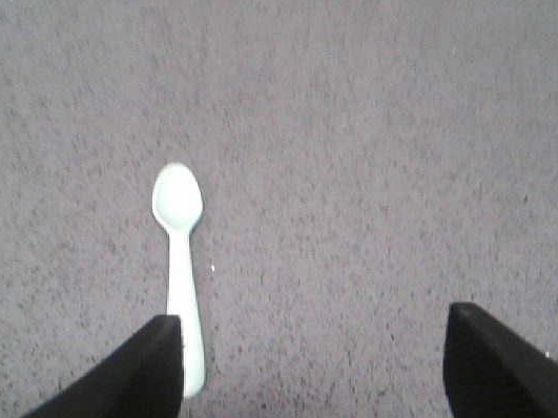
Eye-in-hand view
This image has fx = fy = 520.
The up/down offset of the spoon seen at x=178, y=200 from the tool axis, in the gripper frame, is 4.9 centimetres down.
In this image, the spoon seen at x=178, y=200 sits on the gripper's left.
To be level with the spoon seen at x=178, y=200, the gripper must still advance 23.1 centimetres.
